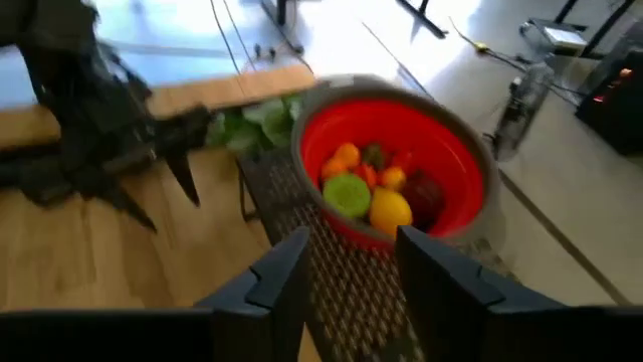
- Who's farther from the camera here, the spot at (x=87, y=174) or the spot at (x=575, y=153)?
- The spot at (x=575, y=153) is further.
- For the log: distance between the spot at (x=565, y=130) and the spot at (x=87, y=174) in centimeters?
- approx 267 cm
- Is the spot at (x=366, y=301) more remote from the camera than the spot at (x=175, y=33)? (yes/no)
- no
